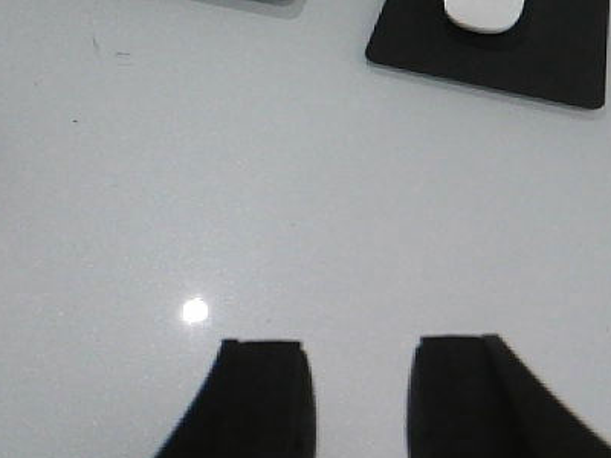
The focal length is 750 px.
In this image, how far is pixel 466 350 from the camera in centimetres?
10.4

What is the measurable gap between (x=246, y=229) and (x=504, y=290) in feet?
0.464

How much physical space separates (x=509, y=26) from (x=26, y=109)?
12.69 inches

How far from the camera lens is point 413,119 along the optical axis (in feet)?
1.550

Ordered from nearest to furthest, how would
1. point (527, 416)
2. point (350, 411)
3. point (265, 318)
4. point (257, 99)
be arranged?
1. point (527, 416)
2. point (350, 411)
3. point (265, 318)
4. point (257, 99)

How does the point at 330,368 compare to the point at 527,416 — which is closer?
the point at 527,416

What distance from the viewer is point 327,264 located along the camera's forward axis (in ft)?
1.306

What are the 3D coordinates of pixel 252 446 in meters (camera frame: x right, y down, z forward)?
(-0.006, 0.023, 0.083)

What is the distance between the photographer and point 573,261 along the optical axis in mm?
405

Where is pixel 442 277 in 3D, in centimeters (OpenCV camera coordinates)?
(7.2, 2.5, 39.6)

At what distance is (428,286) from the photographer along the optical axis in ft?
1.283

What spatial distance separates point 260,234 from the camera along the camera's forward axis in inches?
16.11

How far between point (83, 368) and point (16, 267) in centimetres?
7.1

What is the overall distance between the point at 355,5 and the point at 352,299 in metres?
0.261

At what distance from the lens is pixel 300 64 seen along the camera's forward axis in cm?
50.3

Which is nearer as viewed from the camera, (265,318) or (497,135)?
(265,318)

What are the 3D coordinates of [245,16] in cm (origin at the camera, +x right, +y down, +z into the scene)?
(-4.3, -15.2, 53.4)

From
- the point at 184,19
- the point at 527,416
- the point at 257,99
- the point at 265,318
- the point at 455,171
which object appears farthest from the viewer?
the point at 184,19

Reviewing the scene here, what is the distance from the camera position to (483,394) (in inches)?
3.70

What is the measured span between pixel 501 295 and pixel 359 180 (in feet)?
0.347

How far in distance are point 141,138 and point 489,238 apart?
0.212 m

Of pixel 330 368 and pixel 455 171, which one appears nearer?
pixel 330 368

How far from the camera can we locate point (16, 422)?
1.116 feet
